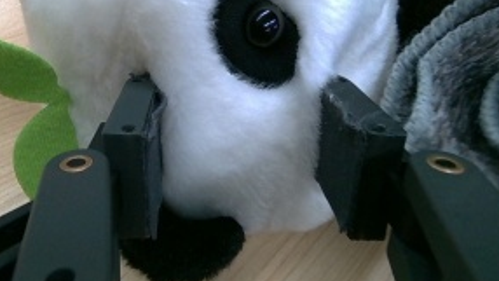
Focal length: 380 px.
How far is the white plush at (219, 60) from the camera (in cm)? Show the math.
Real size ~ 9.8 cm
Edges: (47, 60), (391, 60)
Apparent size = 391 - 47 = 344 px
Depth = focal length * real size / apparent size = 380 * 9.8 / 344 = 10.8 cm
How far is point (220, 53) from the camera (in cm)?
8.7
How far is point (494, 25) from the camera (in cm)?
10.6
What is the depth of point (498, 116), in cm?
10.7
